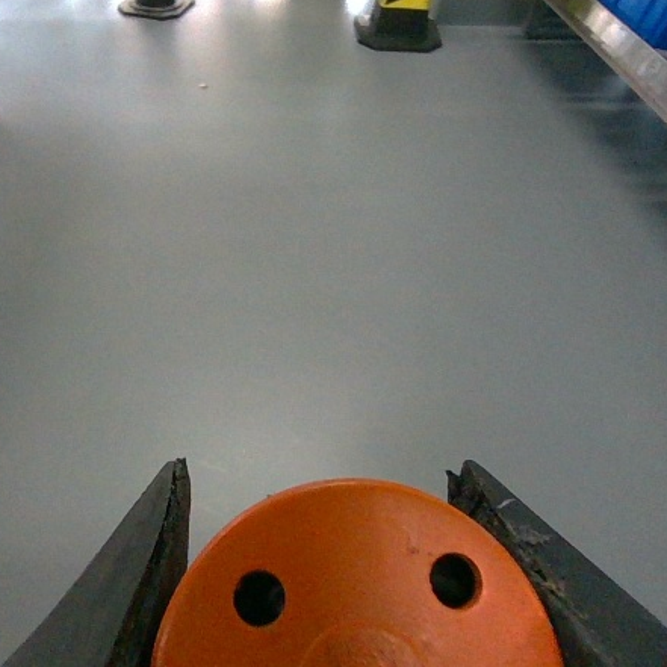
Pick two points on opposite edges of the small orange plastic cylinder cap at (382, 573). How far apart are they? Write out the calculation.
Actual size ≈ 3.9 cm
Opposite edges: (186, 573), (522, 573)
Size in pixels = 522 - 186 = 336 px
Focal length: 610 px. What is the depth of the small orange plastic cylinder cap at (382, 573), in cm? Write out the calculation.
Distance from the camera = focal length · actual size / size in pixels = 610 · 3.9 / 336 = 7.1 cm
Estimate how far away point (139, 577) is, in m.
0.06
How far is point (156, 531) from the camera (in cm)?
6.8
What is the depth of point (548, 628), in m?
0.07
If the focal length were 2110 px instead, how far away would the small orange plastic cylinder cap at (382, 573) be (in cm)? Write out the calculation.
Distance from the camera = focal length · actual size / size in pixels = 2110 · 3.9 / 336 = 24.5 cm
